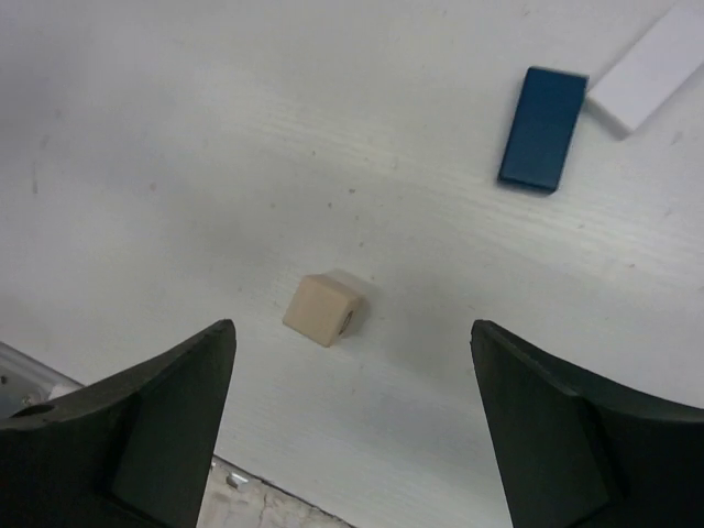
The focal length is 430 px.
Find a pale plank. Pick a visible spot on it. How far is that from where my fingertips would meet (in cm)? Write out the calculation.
Where the fingertips would meet: at (356, 323), depth ≈ 14.9 cm
Pale plank: at (649, 66), depth ≈ 20.9 cm
Forward = object depth - fingertip depth = 20.9 - 14.9 = 6.0 cm
Right of the fingertips ≈ 14.3 cm
Down from the fingertips ≈ -11.8 cm
Straight-line distance = sqrt(forward^2 + right^2 + down^2) = sqrt(6.0^2 + 14.3^2 + (-11.8)^2) = 19.5 cm
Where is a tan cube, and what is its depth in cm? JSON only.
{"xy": [325, 309], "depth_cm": 22.5}
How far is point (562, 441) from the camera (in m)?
0.076
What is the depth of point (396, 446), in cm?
24.6
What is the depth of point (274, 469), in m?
0.260
